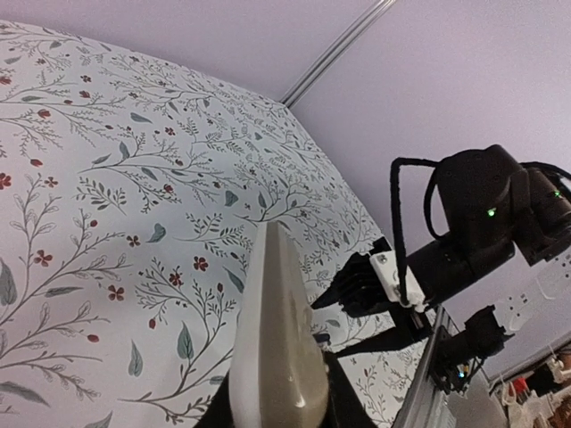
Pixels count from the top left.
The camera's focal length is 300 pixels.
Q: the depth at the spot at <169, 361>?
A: The depth is 195 mm.
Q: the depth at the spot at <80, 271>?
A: The depth is 190 mm.
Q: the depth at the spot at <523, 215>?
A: The depth is 199 mm.
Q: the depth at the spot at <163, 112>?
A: The depth is 400 mm.
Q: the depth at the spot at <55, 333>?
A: The depth is 149 mm.
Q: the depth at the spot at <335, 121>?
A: The depth is 834 mm.
